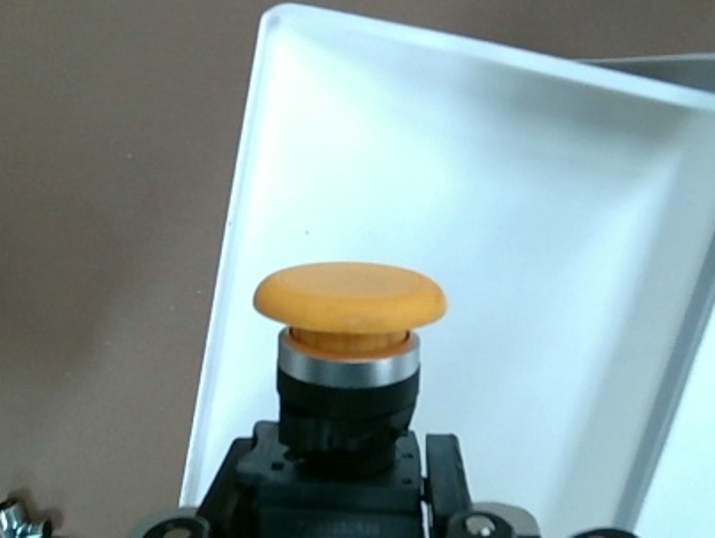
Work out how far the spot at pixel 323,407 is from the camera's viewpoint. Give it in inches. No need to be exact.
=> Roughly 5 inches from the viewpoint.
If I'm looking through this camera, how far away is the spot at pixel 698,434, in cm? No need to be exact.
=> Its depth is about 22 centimeters.
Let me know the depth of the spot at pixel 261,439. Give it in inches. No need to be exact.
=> The spot at pixel 261,439 sits about 6 inches away.
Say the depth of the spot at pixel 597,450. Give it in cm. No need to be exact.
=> Somewhere near 29 centimeters.
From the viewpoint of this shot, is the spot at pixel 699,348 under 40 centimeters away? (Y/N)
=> Y
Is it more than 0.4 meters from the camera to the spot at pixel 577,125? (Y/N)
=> N
